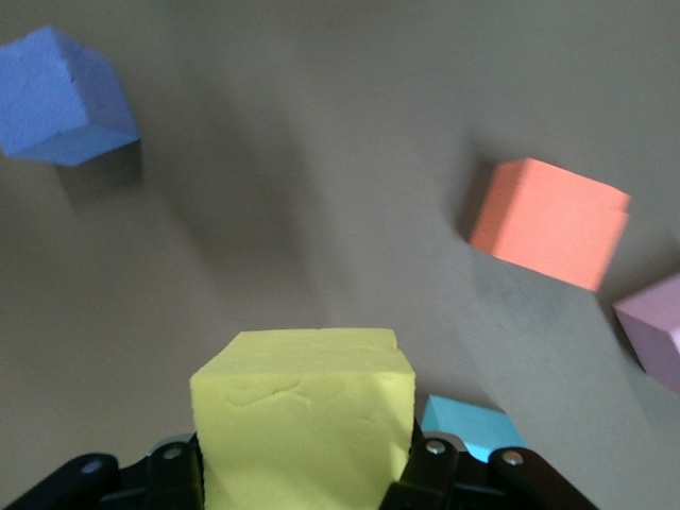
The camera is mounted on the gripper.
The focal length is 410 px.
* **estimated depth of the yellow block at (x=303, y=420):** 4.3in
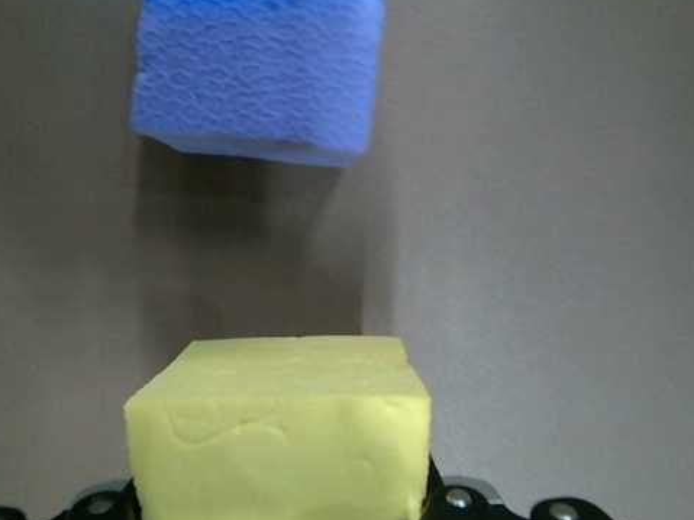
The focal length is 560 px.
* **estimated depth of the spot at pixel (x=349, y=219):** 7.9in
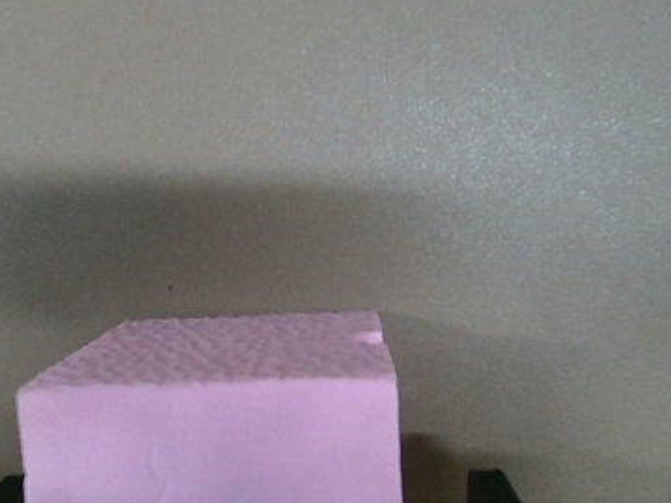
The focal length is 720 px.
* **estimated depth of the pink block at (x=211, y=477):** 4.2in
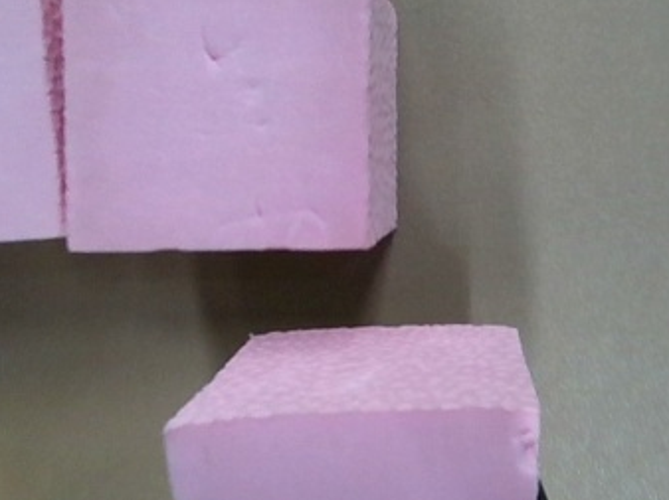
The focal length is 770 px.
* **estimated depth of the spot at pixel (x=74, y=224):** 6.4in
